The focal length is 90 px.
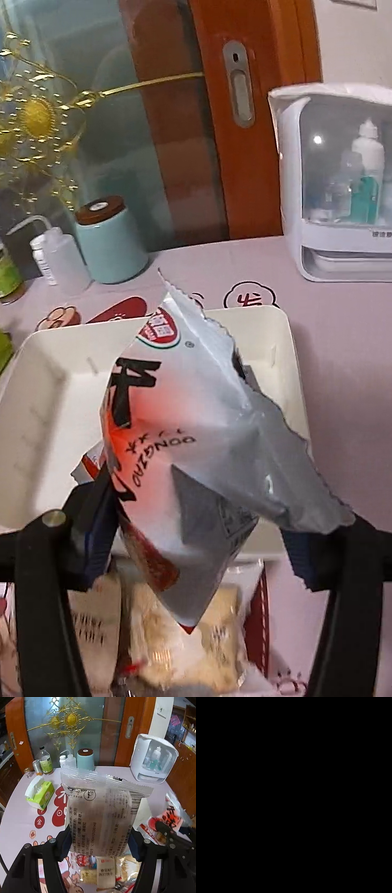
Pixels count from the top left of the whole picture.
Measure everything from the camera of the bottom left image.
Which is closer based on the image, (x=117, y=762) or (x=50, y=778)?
(x=50, y=778)

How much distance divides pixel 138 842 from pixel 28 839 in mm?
425

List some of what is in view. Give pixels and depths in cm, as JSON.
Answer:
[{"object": "white storage cabinet", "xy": [152, 760], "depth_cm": 45.4}, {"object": "green tissue box", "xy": [42, 793], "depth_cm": 36.1}, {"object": "teal canister", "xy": [85, 760], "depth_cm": 49.3}]

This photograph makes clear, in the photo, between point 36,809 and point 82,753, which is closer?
point 36,809

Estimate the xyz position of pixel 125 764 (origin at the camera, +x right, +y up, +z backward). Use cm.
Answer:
(21.1, 23.5, -65.6)

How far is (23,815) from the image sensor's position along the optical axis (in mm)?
349

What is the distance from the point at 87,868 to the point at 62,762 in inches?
21.96

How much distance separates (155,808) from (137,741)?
403 mm

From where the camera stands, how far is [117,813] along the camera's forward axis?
0.08 meters

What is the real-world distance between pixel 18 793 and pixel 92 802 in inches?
24.03

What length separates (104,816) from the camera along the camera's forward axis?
8.5cm

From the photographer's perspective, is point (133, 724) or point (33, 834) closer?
point (33, 834)

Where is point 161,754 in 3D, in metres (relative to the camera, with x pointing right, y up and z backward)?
(0.383, 0.248, -0.424)

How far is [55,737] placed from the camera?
462 millimetres

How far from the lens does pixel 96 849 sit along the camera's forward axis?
9.4 cm

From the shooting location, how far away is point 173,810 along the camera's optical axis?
0.13m

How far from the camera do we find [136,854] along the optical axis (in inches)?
2.50

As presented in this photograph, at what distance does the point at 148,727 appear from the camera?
0.41m
